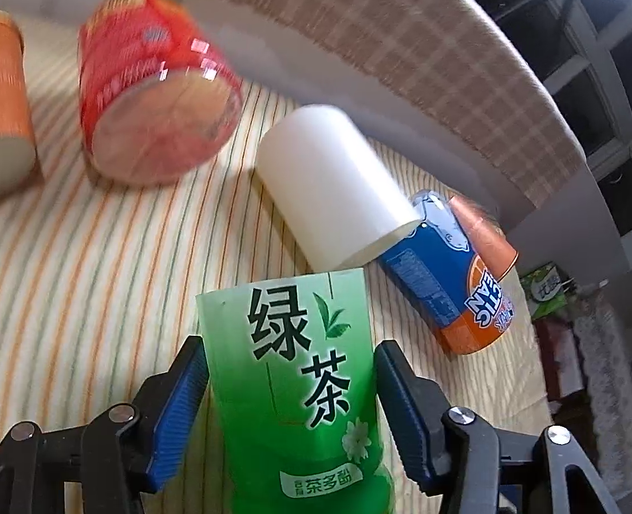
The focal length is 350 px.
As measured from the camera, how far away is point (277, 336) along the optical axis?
9.9cm

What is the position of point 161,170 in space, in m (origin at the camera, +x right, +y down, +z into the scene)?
(-0.085, -0.048, 0.178)

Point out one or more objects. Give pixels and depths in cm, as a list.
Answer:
- blue-orange cup (453, 278): 24.6 cm
- red cup (155, 88): 12.7 cm
- white cup (334, 186): 19.2 cm
- green tea cup (304, 420): 9.6 cm

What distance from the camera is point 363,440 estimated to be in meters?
0.10

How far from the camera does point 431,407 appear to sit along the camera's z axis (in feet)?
0.28

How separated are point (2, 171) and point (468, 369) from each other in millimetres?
368

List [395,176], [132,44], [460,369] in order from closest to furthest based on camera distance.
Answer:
[132,44] < [460,369] < [395,176]

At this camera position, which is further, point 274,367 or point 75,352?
point 75,352

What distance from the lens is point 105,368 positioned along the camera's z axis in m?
0.13

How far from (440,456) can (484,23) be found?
0.38 meters

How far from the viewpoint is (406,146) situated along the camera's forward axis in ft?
1.38

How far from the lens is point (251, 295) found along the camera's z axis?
0.331ft

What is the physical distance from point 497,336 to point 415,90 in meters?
0.26

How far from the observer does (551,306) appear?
70.1 centimetres

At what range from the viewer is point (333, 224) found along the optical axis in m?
0.19

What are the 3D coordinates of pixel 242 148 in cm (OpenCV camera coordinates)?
(-5.4, -8.1, 25.0)

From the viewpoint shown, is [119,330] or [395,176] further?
[395,176]

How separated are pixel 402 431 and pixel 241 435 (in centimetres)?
5.0
